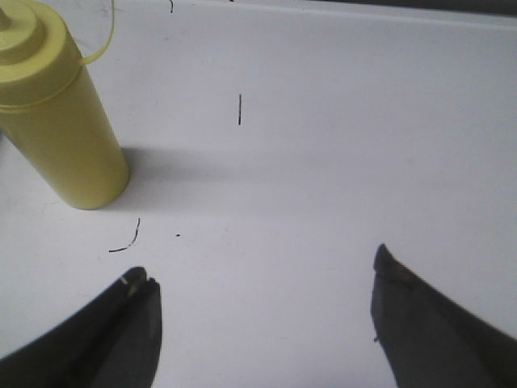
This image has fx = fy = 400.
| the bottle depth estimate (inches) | 9.0 |
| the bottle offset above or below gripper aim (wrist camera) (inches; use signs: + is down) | -1.0 |
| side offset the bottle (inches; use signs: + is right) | -4.7 |
